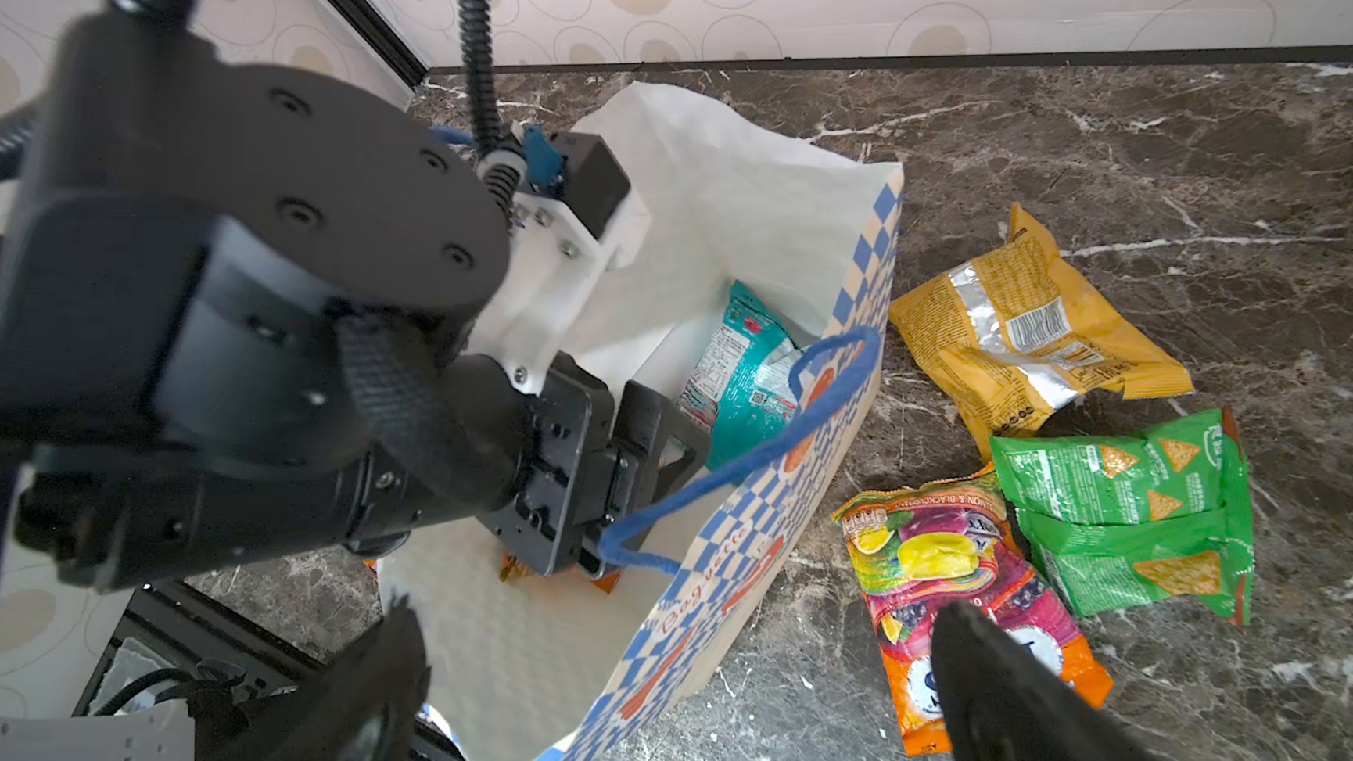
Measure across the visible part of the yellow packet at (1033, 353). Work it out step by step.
Actual span ≈ 13.0 cm
Endpoints: (960, 411), (1103, 298)
Span in the image = √((1103 − 960)² + (411 − 298)²) = 182 px
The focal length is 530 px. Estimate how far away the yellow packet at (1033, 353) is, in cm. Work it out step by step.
Depth = focal length × actual span / span in the image = 530 × 13.0 / 182 = 37.9 cm
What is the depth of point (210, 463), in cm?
10.2
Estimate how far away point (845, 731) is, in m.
0.382
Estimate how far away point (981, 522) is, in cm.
36.5
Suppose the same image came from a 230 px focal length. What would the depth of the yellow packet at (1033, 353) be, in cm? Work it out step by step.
Depth = focal length × actual span / span in the image = 230 × 13.0 / 182 = 16.4 cm
